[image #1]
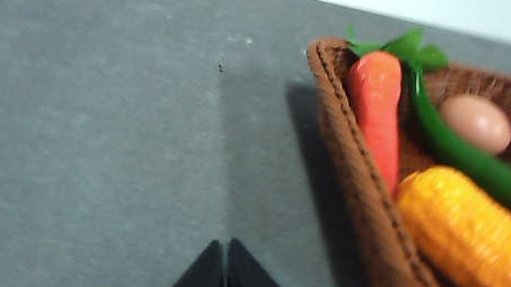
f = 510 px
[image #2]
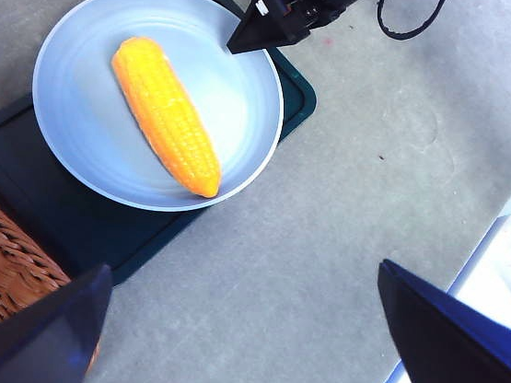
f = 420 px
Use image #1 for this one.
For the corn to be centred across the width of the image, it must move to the left.
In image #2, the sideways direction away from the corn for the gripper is right.
